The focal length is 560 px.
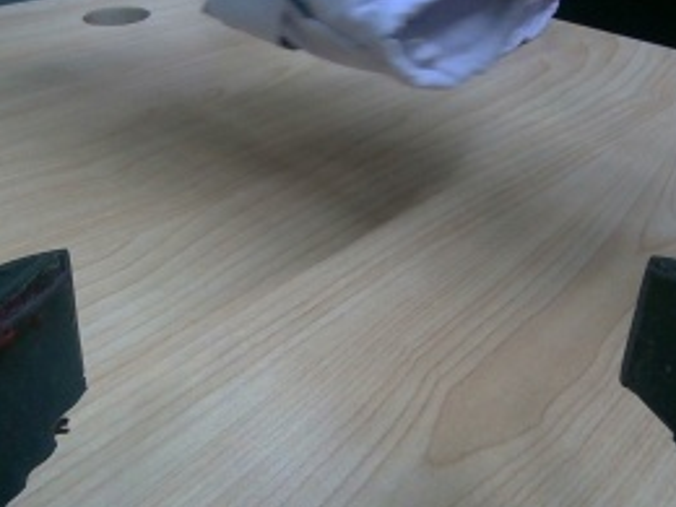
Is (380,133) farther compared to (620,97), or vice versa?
(620,97)

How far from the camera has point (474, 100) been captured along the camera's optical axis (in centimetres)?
31.5

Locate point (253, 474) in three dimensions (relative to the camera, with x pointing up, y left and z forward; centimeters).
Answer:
(-5.3, 2.1, 13.4)

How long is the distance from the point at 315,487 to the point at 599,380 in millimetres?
88

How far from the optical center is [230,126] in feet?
0.918

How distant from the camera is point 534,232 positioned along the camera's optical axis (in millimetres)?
221

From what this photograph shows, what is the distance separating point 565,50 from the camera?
38.1 centimetres

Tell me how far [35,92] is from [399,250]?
231 mm

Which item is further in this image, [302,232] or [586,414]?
[302,232]

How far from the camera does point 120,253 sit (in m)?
0.197

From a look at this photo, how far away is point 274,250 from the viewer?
20.3cm

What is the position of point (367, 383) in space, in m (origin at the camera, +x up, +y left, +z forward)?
(-0.036, -0.008, 0.159)

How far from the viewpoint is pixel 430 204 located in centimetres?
23.2

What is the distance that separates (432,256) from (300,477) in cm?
9.8

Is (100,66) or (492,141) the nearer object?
(492,141)

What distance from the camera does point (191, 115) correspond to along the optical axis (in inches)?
11.29

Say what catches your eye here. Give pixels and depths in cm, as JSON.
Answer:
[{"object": "table", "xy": [295, 334], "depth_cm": 17.2}]

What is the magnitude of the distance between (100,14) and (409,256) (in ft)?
1.160
